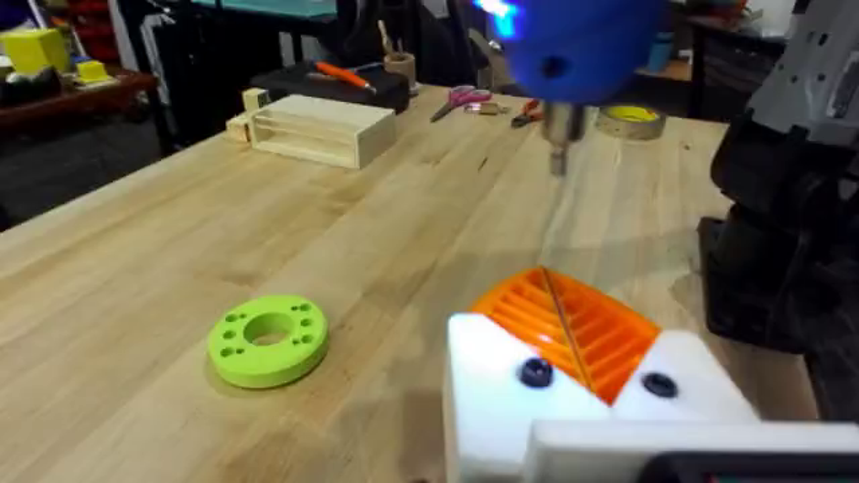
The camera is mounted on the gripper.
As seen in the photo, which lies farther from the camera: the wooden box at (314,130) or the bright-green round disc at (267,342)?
The wooden box is deeper.

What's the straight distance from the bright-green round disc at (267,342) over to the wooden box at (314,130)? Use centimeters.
I get 38.5 cm.

